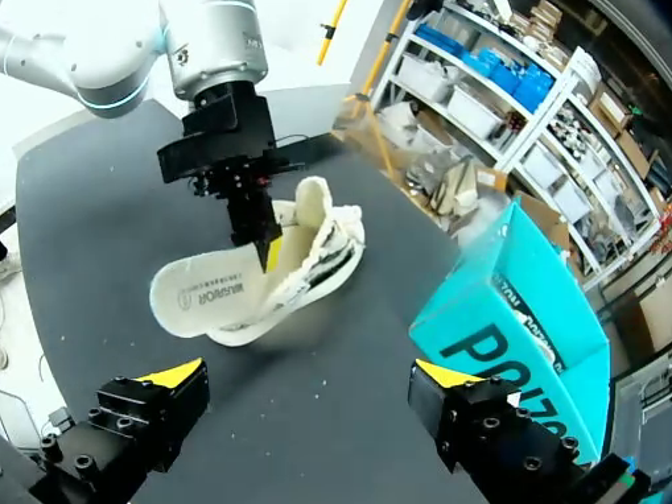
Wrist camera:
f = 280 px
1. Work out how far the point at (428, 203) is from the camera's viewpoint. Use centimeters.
It's roughly 178.5 cm from the lens.
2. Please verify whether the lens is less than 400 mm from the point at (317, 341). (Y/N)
Y
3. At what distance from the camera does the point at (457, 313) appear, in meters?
0.307 m or so.
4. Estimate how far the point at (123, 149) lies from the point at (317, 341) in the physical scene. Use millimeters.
approx 491 mm
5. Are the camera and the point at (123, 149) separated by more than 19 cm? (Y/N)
Y
